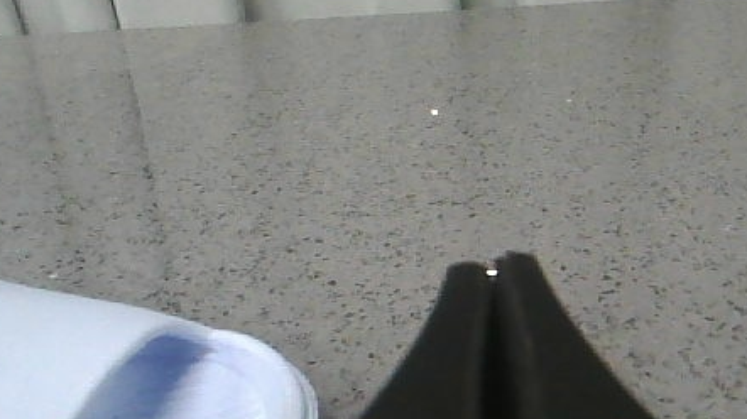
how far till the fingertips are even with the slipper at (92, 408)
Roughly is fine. 6 centimetres.
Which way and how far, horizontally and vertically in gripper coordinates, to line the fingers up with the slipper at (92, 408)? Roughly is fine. 9 centimetres to the left / 6 centimetres down.
